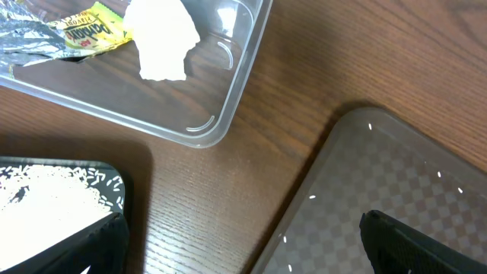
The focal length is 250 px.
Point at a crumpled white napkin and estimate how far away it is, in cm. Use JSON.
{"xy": [161, 38], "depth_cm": 23.0}
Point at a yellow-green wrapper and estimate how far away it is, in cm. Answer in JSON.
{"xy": [87, 23], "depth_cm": 22.6}
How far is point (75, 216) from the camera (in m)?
0.232
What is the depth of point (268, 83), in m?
0.268
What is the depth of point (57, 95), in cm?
24.4
